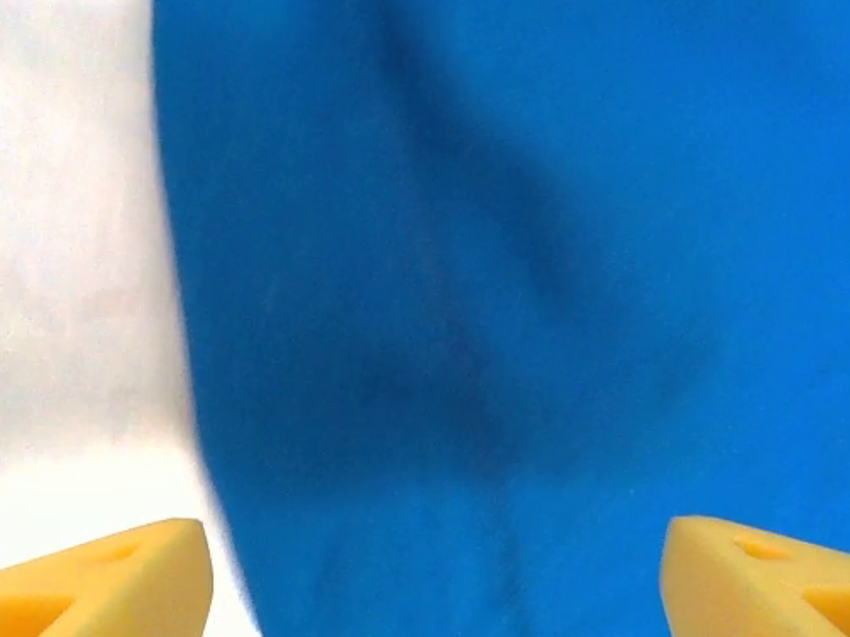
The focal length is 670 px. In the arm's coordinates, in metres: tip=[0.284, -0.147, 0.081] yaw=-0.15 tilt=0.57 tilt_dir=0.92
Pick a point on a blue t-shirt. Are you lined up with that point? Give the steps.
Blue t-shirt: pixel (578, 199)
Going straight down, the gripper lands at: (357, 469)
Offset right in the picture ≈ 0.053 m
Offset up in the picture ≈ 0.062 m
Picture right, in the arm's axes = (cos(yaw), sin(yaw)) = (cos(-0.15), sin(-0.15)) = (0.989, -0.149)
Picture up, in the arm's axes = (-sin(yaw), cos(yaw)) = (0.149, 0.989)
Move = offset right · picture right + offset up · picture up = 0.053 · (0.989, -0.149) + 0.062 · (0.149, 0.989) = (0.062, 0.053) m
Target = tip + move = (0.284, -0.147) + (0.062, 0.053) = (0.346, -0.094) m
Length of the move = √(0.062² + 0.053²) = 0.082 m
Lined up (within 0.02 m)? 0.082 ≥ 0.02, so no
